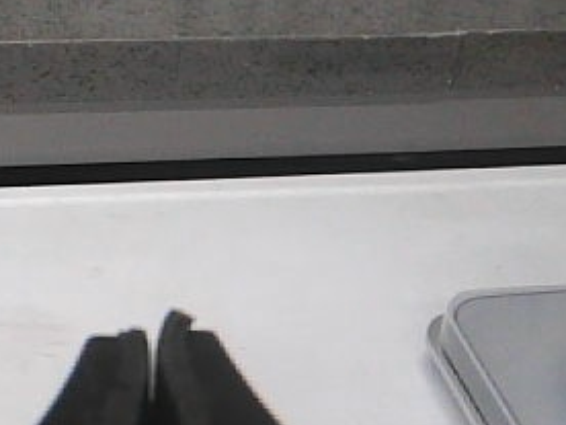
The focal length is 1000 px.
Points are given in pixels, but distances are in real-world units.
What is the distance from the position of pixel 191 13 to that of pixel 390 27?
11.4 centimetres

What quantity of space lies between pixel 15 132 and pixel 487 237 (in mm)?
276

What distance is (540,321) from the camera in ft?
1.559

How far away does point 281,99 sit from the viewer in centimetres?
59.1

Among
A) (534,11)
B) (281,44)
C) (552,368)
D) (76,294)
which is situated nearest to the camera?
(552,368)

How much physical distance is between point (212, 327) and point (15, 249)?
4.70 inches

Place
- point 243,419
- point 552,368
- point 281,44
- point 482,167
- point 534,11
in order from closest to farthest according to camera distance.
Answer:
point 243,419
point 552,368
point 281,44
point 534,11
point 482,167

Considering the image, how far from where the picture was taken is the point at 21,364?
0.462 m

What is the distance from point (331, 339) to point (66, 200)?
17.8 cm

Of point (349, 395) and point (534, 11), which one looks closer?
point (349, 395)

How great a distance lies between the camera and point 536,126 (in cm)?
65.9

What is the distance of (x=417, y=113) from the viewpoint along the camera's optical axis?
2.061 ft

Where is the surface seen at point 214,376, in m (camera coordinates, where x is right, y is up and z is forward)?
(-0.007, -0.017, 0.108)

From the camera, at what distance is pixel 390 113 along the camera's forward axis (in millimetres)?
623

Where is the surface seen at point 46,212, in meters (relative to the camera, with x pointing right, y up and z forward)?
(-0.135, 0.000, 0.564)

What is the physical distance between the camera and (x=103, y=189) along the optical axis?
0.588 meters

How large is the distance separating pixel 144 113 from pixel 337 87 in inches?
4.43

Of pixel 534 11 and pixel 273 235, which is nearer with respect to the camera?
pixel 273 235

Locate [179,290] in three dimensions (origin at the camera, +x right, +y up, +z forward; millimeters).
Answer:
(-53, -40, 520)

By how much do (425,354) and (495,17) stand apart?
22.0 cm

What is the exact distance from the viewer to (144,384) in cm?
11.2

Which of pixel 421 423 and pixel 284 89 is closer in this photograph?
pixel 421 423

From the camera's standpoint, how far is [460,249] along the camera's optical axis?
0.581 m
